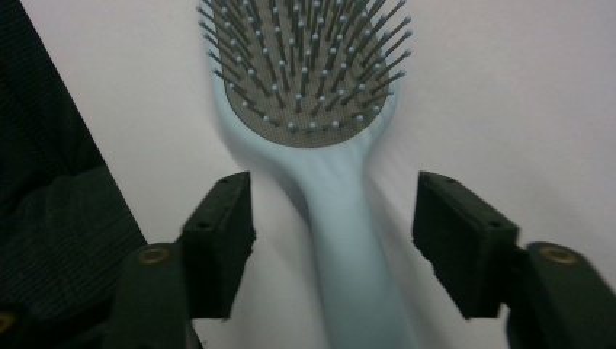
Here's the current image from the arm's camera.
Which is closer to where the photo was taken from, the point at (363, 64) or the point at (177, 22)?
The point at (363, 64).
Estimate the camera's range to the point at (350, 115). (in cm)
13.0cm.
Give me the range from the camera to the point at (282, 189). (in cm)
15.1cm.
From the camera, how far is the point at (86, 31) in cm?
15.7cm.
